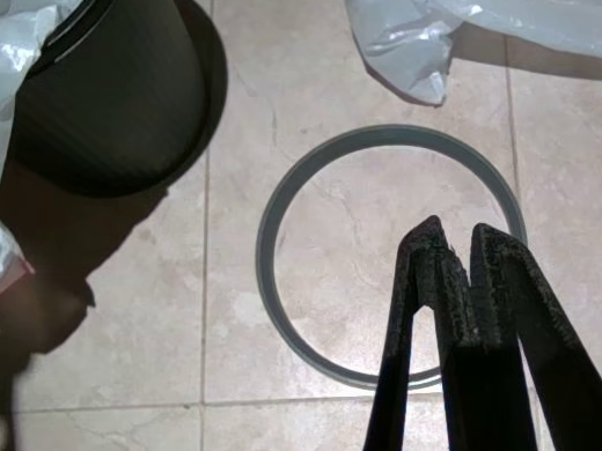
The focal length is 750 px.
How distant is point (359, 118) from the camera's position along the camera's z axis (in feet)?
2.390

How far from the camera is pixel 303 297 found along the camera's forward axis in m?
0.688

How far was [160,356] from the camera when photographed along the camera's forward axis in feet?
2.289

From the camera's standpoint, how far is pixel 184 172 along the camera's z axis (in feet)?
2.445

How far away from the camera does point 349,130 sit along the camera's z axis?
28.60 inches

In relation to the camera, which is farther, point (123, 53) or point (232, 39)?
point (232, 39)

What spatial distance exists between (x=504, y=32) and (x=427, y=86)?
0.282 feet

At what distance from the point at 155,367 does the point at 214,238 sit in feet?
0.427

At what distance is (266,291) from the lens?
0.694m

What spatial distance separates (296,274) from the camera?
69.5 centimetres

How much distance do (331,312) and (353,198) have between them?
11.2cm

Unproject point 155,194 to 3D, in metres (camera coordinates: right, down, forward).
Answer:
(-0.136, -0.028, 0.745)

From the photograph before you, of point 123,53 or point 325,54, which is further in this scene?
point 325,54

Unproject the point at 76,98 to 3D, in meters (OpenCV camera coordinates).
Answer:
(-0.157, -0.089, 0.566)

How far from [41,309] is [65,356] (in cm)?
5.3

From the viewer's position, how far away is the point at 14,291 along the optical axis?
0.738 m

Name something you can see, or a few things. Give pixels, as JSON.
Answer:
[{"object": "hoop", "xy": [265, 254]}]

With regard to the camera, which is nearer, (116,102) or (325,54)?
(116,102)
